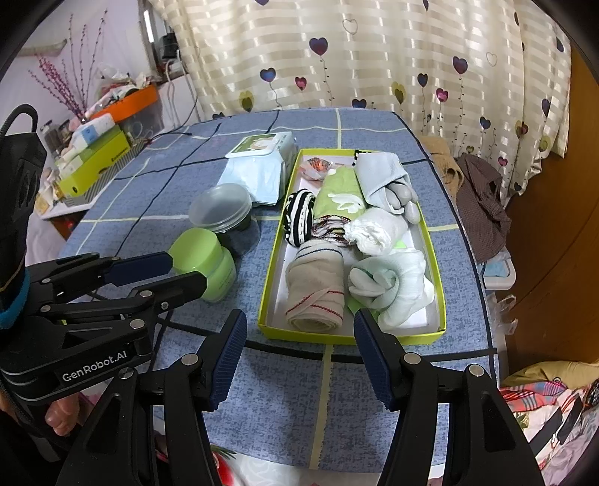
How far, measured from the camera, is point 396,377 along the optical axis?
6.8 centimetres

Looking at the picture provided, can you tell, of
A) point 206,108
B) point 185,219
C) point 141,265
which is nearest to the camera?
point 141,265

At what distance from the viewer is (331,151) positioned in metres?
0.333

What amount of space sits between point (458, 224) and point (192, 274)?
0.298 m

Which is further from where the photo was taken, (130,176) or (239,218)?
(130,176)

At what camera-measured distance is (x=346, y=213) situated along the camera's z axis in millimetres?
222

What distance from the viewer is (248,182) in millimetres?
267

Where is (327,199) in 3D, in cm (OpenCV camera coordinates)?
(3.1, -5.9, 24.4)

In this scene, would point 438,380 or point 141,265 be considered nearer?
point 438,380

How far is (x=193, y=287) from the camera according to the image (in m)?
0.136

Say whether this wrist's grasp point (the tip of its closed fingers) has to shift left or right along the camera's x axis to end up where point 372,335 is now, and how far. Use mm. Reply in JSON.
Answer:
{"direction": "right", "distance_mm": 31}

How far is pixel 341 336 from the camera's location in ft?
0.545

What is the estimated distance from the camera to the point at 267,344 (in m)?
0.190

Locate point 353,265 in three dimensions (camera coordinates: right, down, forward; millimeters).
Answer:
(47, 10, 193)

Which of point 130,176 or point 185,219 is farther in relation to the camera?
point 130,176

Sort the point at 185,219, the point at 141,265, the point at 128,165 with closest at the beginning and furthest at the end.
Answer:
the point at 141,265 < the point at 185,219 < the point at 128,165

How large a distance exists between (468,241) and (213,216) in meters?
0.296

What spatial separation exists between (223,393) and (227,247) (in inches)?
7.06

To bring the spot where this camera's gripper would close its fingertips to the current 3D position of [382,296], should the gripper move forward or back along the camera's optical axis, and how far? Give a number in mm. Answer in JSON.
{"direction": "forward", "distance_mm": 38}

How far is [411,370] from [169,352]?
21.5cm

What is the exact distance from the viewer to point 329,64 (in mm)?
519

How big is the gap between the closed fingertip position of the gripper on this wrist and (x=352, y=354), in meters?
0.081

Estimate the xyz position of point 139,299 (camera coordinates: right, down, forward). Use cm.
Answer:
(-8.1, 2.3, 9.5)

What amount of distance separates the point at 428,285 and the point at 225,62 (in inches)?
30.41

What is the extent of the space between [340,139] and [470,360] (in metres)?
0.433

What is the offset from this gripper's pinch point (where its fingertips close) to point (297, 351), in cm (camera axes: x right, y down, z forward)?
(-0.2, 4.6, 5.5)

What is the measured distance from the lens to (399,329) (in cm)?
18.0
